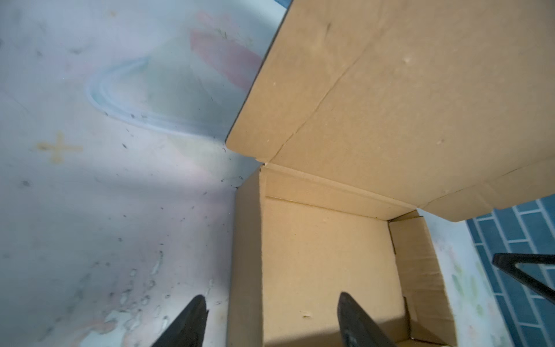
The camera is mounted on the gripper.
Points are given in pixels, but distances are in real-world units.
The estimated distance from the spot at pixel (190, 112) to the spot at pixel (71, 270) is 16 centimeters.
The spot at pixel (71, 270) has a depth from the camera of 13 centimeters.
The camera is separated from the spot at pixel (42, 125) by 15 centimeters.
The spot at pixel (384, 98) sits 12 centimeters from the camera.
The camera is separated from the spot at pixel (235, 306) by 16 centimeters.
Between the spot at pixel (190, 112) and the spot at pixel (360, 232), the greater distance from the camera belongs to the spot at pixel (360, 232).
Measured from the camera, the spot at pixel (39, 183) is 14 centimeters away.
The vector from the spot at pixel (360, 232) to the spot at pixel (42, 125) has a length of 36 centimeters.
